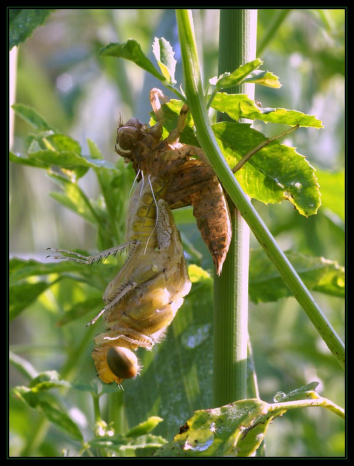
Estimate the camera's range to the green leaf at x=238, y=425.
Close to 9.4 cm.
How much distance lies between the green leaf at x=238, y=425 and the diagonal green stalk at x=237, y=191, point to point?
Best guess: 2.9 cm.
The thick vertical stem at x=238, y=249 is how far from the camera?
10.3 cm.
